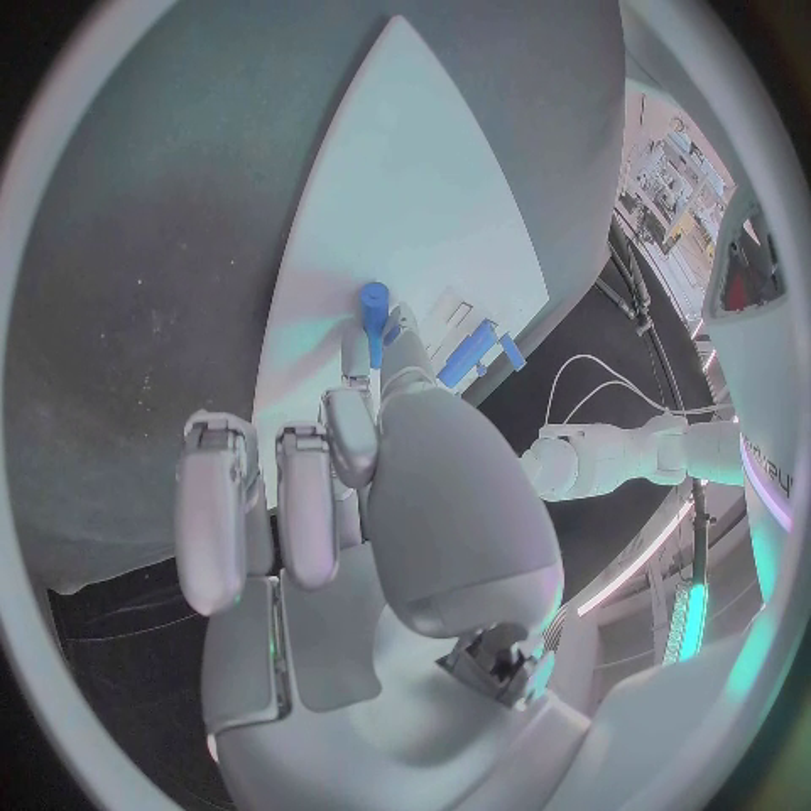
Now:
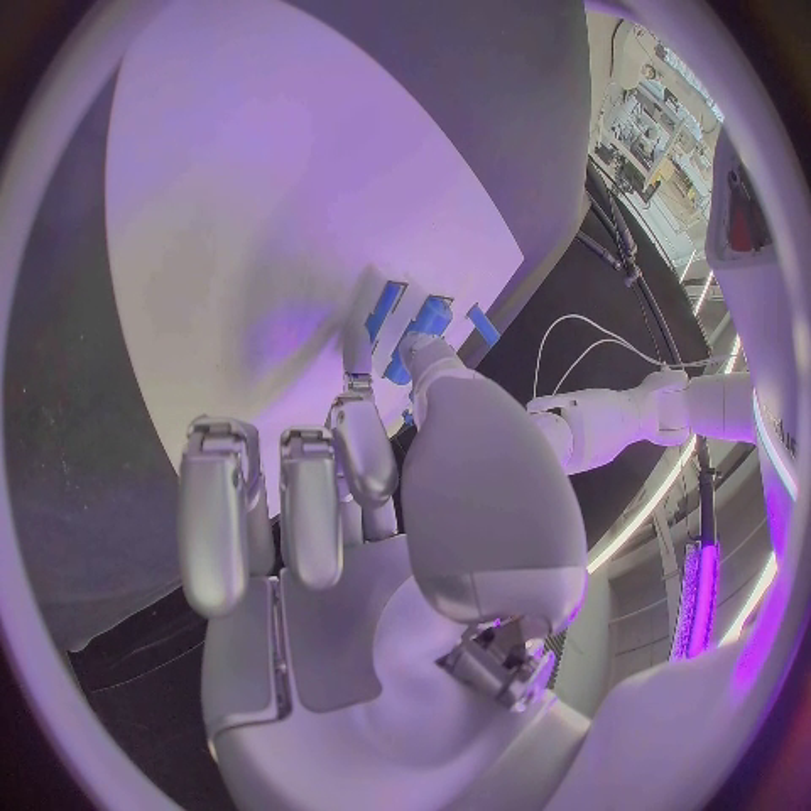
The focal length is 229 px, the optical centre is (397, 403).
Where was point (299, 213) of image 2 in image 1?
[429, 234]
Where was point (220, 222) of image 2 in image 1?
[386, 221]
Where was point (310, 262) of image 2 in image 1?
[422, 269]
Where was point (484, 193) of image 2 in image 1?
[533, 243]
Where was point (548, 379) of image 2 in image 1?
[560, 410]
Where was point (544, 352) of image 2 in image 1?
[558, 385]
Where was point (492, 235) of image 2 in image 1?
[532, 275]
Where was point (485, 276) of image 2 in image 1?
[520, 307]
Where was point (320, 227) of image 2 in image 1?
[436, 247]
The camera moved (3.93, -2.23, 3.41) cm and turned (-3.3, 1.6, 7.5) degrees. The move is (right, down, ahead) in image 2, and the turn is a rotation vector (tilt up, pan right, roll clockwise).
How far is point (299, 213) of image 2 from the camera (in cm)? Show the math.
Match in image 1: (429, 234)
Lens distortion: too large to triangulate
Depth ≈ 6.8 cm
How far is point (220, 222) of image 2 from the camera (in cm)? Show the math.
Match in image 1: (386, 221)
Lens distortion: too large to triangulate
Depth ≈ 5.0 cm
